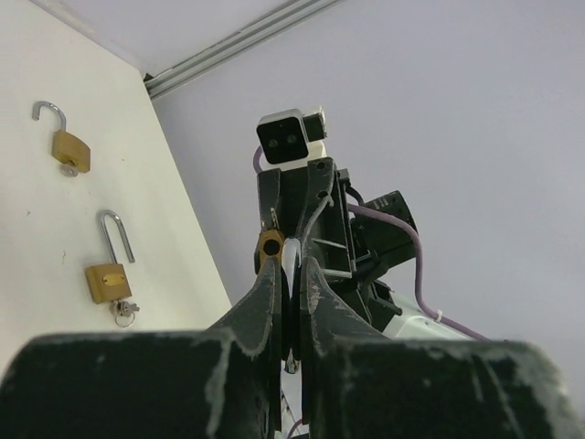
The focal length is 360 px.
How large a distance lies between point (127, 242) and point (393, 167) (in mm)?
533

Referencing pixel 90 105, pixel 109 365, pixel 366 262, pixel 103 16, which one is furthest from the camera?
pixel 103 16

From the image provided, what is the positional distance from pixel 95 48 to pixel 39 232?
0.427m

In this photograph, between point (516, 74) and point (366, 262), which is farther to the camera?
point (516, 74)

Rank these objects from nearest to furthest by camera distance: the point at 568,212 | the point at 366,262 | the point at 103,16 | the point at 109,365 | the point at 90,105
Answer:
the point at 109,365 < the point at 366,262 < the point at 90,105 < the point at 103,16 < the point at 568,212

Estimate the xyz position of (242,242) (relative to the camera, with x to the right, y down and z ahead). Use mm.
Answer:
(-127, 55, 818)

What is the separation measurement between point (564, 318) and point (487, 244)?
0.681 ft

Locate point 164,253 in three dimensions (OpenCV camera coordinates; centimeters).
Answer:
(-22.2, 5.8, 58.9)

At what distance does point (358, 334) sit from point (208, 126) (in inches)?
32.31

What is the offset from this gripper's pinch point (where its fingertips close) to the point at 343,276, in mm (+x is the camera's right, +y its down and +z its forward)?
(36, 23, 115)

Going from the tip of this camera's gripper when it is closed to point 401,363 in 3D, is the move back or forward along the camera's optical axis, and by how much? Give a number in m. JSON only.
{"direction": "back", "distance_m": 0.116}

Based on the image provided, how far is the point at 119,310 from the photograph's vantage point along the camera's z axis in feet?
1.436

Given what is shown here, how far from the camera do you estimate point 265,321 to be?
0.274 ft

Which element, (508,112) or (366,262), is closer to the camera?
(366,262)

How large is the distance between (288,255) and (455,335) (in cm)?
34.0

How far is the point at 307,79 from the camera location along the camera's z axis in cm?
78.7

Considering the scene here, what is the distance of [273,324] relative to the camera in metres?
0.090

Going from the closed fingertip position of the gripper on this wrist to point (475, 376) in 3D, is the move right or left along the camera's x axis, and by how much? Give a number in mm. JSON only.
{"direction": "right", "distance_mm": 19}

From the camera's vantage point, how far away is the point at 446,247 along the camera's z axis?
74.4 centimetres

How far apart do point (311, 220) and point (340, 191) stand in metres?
0.071

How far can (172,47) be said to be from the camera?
0.756 meters

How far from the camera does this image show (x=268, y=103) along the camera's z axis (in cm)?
80.2

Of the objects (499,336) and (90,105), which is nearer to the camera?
(90,105)

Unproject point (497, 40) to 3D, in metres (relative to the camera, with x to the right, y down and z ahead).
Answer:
(0.407, -0.363, 0.719)

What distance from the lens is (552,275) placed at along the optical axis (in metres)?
0.710

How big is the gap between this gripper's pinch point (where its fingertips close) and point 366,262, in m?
0.236

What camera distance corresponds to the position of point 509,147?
71.9 centimetres
